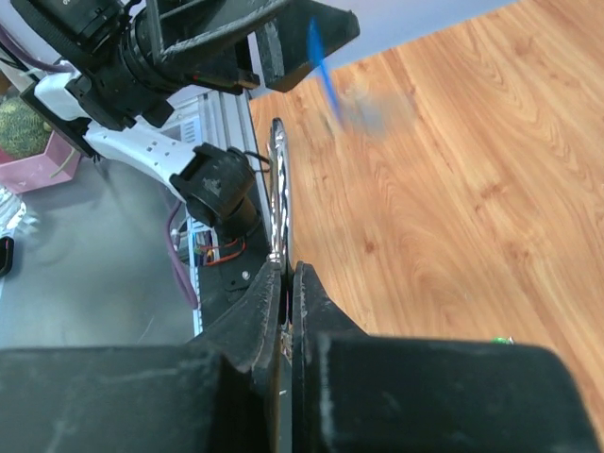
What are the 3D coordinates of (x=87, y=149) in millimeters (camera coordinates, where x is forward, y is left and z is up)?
(568, 310, 111)

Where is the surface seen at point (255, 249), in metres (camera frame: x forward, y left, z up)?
(0.552, 0.064, -0.032)

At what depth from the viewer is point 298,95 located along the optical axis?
2.267ft

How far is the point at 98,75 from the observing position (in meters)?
0.315

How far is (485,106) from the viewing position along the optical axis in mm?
583

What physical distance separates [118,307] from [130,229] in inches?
5.10

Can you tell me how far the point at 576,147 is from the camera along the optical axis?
518 millimetres

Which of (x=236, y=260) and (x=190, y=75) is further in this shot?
(x=236, y=260)

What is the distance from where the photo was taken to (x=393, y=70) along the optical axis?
0.664 meters

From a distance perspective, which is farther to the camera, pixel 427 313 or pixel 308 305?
pixel 427 313

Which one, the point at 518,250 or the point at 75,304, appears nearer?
the point at 518,250

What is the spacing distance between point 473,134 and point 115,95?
1.505 feet

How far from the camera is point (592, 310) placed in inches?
16.74

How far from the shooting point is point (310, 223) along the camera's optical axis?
56.1 centimetres

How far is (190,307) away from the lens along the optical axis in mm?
540

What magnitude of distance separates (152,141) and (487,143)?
44.3cm

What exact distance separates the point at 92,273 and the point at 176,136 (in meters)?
0.276
